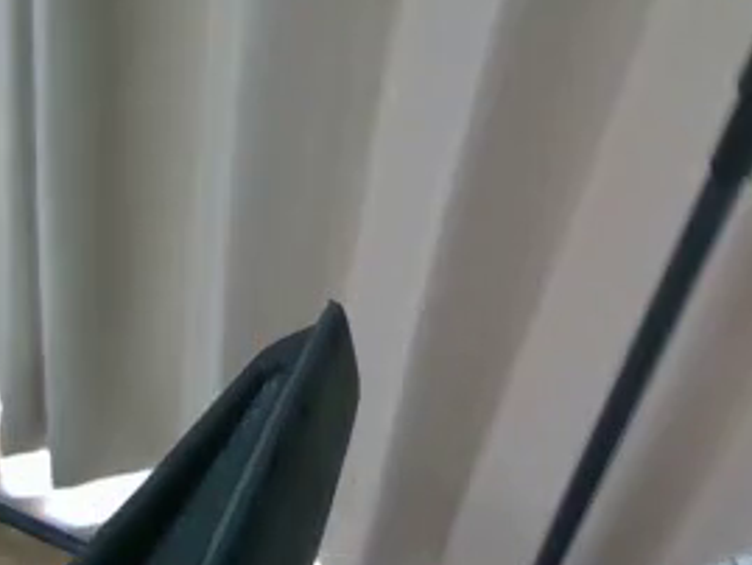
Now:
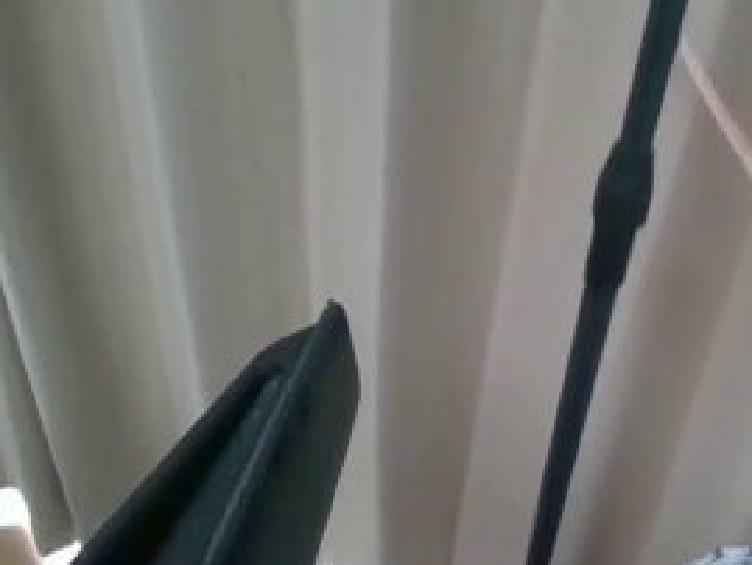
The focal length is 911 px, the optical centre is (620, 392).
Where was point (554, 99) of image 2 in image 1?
[681, 12]
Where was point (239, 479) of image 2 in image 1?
on the gripper
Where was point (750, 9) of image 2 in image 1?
out of view
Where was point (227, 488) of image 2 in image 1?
on the gripper
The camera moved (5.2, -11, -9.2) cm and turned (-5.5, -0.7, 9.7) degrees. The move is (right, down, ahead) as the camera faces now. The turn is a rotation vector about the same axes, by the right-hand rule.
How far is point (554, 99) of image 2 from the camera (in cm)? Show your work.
Same point in image 1: (681, 12)
Lens distortion: small
Without the rotation = (681, 12) rotated by (5.5, 0.7, -9.7) degrees = (620, -101)
Disparity in y = -101 - 99 = -200 px
Pixels from centre = -101 - 392 = -493 px
Depth = (focal length * move down - pixels from centre * move ahead) / disparity = (911 * (-11) - (-493) * (-9.2)) / (-200) = (-10021 - 4535.6) / (-200) = -14556.6 / (-200) = 72.8 cm
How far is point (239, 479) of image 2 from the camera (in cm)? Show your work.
Same point in image 1: it moves with the camera, so can't triangulate
Depth by eye: about 14.9 cm
